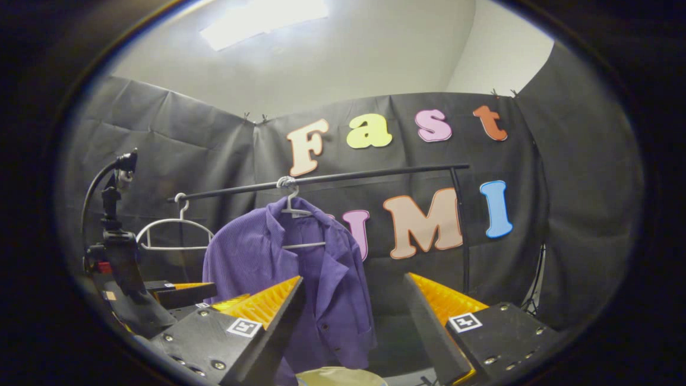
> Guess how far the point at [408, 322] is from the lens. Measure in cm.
approximately 65.6 cm
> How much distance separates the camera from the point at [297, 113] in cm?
approximately 115.5 cm
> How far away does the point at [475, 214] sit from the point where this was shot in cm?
approximately 72.2 cm
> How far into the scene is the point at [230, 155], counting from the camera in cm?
approximately 91.6 cm
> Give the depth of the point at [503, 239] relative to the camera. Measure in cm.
approximately 64.6 cm
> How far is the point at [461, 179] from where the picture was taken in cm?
approximately 78.0 cm
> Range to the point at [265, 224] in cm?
approximately 38.8 cm
